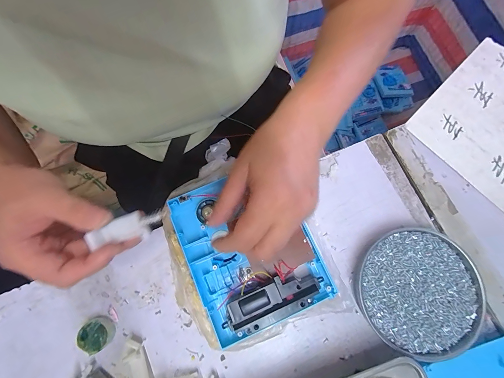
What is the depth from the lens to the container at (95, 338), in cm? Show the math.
Opposite edges: (80, 349), (112, 319)
Physical size parallel to the image plane ~ 4.8 cm
Size in the image = sqrt((112 - 80)**2 + (349 - 319)**2) = 44 px
Focal length ~ 250 px
Depth = focal length * physical size / size in the image = 250 * 4.8 / 44 = 27.3 cm
